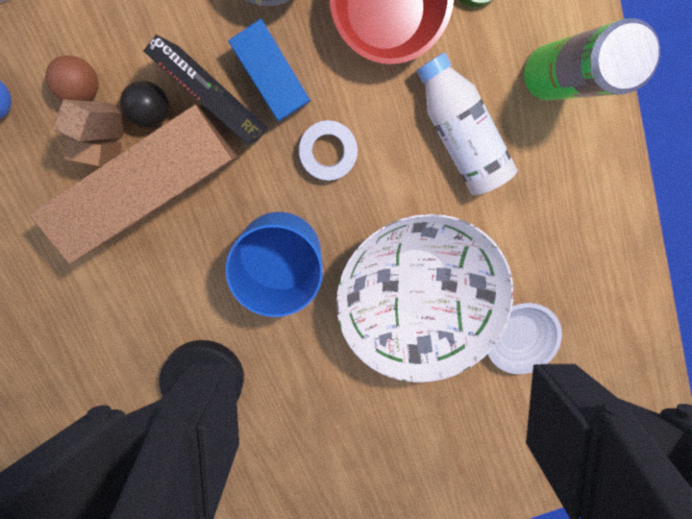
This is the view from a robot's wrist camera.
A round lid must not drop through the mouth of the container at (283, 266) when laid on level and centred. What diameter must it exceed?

85 mm

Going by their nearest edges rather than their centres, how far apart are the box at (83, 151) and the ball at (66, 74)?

29 mm

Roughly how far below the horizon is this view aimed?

74°

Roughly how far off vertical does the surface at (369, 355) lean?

28°

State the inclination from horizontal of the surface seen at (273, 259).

0°

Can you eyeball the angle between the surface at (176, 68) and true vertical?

90°

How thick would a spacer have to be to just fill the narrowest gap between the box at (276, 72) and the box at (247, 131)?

14 mm

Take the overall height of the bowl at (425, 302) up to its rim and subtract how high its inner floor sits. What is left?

61 mm

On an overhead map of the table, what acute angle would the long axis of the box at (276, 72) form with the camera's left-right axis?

59°

